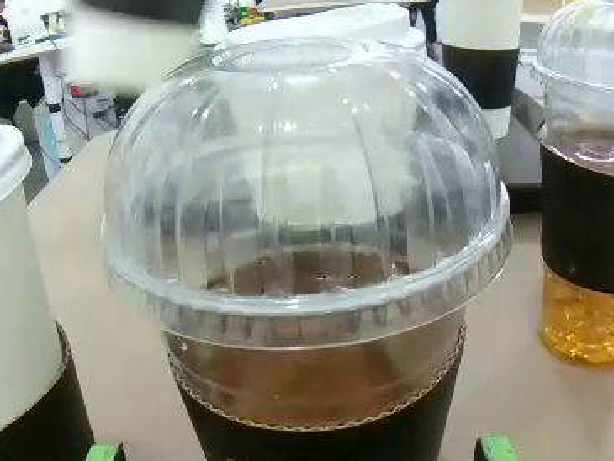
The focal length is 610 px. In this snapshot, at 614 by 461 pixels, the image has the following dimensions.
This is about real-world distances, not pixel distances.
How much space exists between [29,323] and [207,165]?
3.50 inches

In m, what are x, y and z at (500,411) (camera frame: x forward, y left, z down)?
(0.266, -0.090, 0.083)

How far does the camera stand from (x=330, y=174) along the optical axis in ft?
0.33

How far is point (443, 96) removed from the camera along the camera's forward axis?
113 mm

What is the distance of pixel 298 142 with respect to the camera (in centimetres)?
10.3

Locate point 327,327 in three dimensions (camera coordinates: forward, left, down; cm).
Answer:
(9.8, -0.3, 1.6)

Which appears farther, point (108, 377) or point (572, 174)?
point (108, 377)

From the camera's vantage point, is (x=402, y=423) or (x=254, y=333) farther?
(x=402, y=423)

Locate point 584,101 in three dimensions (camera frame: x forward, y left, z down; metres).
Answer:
(0.221, -0.109, -0.052)

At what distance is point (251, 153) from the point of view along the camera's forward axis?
10.3cm

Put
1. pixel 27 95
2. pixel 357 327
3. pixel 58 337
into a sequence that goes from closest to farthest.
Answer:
pixel 357 327 < pixel 58 337 < pixel 27 95

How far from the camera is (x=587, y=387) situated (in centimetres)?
27.2

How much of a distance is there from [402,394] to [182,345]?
4.6 cm

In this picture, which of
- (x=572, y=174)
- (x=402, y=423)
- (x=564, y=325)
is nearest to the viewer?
(x=402, y=423)

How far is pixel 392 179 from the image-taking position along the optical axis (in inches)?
4.05

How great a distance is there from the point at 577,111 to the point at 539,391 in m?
0.14

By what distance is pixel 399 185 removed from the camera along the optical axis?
4.06 inches

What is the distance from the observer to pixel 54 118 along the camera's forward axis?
7.590ft

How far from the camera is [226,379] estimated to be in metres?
0.12

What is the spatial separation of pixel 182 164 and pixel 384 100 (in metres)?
0.04

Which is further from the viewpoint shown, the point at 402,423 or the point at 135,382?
the point at 135,382

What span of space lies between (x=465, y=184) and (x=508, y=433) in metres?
0.19

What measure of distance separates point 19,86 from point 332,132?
127.58 inches
